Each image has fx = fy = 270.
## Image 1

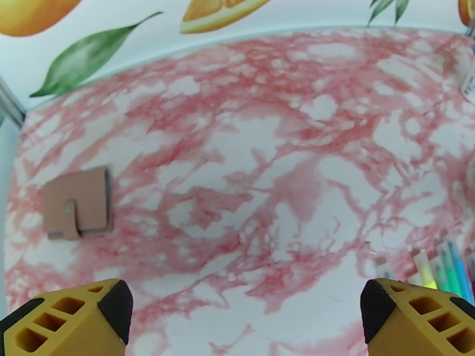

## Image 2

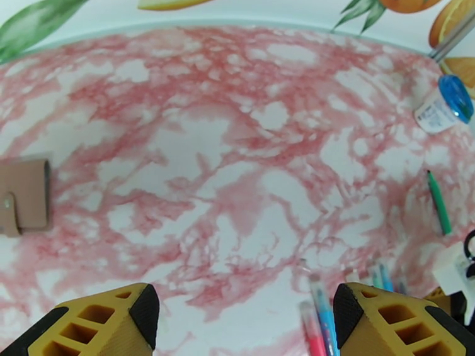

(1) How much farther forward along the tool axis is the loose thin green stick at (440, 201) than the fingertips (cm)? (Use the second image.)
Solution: 23.0 cm
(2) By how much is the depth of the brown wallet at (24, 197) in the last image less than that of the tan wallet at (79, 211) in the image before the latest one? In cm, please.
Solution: 5.8 cm
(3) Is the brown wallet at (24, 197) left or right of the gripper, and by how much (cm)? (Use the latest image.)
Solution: left: 23.2 cm
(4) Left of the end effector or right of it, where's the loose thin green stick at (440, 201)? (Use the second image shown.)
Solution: right
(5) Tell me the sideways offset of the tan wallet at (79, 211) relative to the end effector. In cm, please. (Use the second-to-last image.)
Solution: left: 19.2 cm
